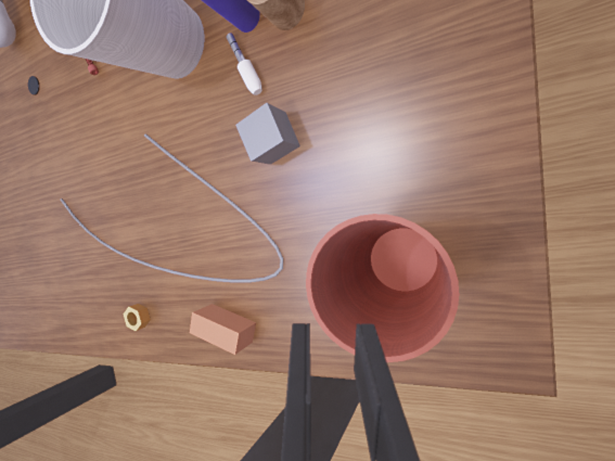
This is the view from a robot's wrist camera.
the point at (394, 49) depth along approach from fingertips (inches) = 7
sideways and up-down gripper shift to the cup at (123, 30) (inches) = 6 to the left, 6 up
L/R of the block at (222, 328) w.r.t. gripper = left
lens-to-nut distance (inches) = 16
